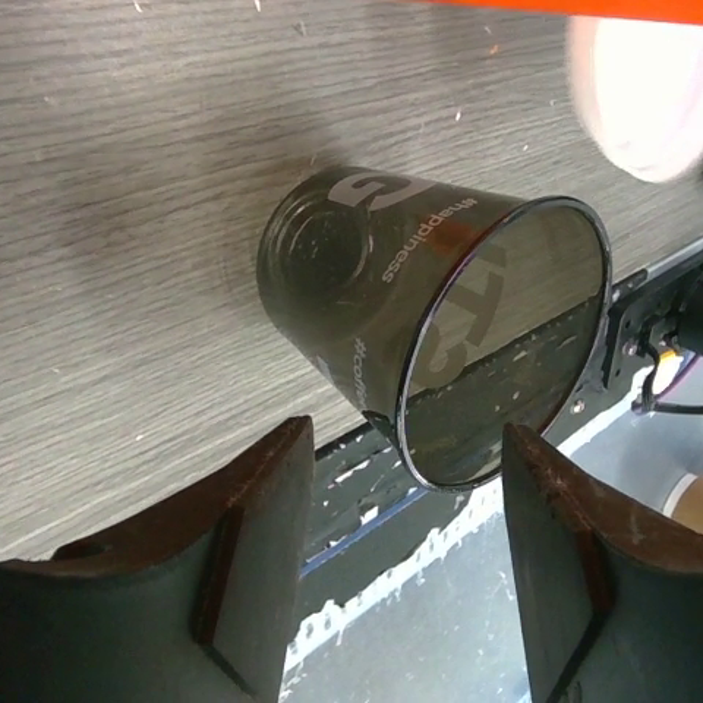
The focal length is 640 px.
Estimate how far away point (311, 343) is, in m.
0.184
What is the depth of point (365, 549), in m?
0.332
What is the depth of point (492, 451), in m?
0.198
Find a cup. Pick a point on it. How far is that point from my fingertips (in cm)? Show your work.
Where the fingertips would meet: pixel (405, 431), depth ~ 14.9 cm
Cup: pixel (435, 281), depth ~ 14.3 cm
Ahead = object depth - fingertip depth = 14.3 - 14.9 = -0.6 cm
Right of the fingertips ~ 0.7 cm
Down from the fingertips ~ -3.4 cm
Total distance = sqrt(ahead**2 + right**2 + down**2) = sqrt((-0.6)**2 + 0.7**2 + (-3.4)**2) = 3.5 cm
